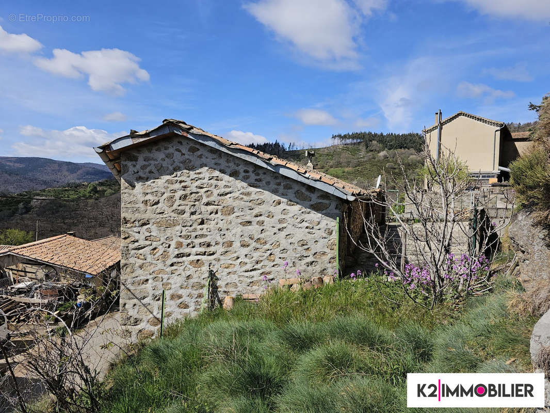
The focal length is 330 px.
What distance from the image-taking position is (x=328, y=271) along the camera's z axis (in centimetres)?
683

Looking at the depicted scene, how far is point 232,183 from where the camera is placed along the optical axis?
23.5 feet

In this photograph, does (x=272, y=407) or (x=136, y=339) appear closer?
(x=272, y=407)

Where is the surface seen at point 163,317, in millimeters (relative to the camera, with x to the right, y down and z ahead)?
(-2407, 2396, 7207)

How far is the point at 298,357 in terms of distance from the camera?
153 inches

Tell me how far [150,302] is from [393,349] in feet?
17.8

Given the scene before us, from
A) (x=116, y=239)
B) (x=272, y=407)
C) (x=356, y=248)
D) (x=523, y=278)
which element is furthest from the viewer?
(x=116, y=239)

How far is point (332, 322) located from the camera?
425cm

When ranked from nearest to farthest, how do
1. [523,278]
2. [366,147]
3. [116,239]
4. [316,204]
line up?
[523,278], [316,204], [116,239], [366,147]

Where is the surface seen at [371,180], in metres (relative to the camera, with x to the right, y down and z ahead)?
(9.13, -2.41, 31.56)

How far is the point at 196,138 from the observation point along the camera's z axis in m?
7.03

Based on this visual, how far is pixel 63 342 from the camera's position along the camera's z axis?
366 cm

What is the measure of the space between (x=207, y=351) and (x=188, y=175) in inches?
160

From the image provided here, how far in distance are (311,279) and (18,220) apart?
3615 centimetres

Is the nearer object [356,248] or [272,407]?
[272,407]

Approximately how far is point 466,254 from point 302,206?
3.06 meters

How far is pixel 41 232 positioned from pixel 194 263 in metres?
29.9

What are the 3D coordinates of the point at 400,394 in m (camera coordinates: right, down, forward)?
(1.15, 1.73, 3.08)

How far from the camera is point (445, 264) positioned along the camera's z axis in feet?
16.0

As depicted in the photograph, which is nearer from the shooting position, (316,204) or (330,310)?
(330,310)

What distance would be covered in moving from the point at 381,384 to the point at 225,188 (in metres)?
4.96

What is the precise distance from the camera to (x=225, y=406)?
336cm

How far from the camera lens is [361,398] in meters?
3.00
